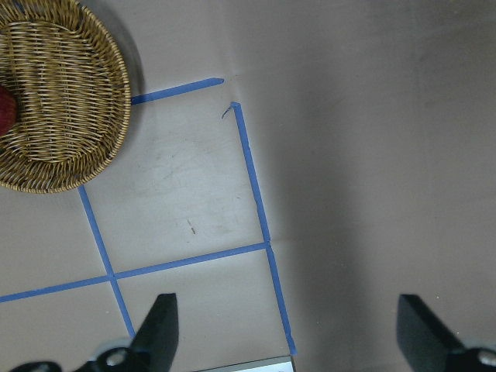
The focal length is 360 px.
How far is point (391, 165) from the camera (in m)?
0.485
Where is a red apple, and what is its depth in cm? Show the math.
Position in the image: (8, 101)
Edges: (8, 91), (8, 131)
Apparent size = 131 - 91 = 40 px
True size ~ 4.8 cm
Depth = focal length * true size / apparent size = 360 * 4.8 / 40 = 43.2 cm
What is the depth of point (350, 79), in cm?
46.0
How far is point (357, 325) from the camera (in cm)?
54.1
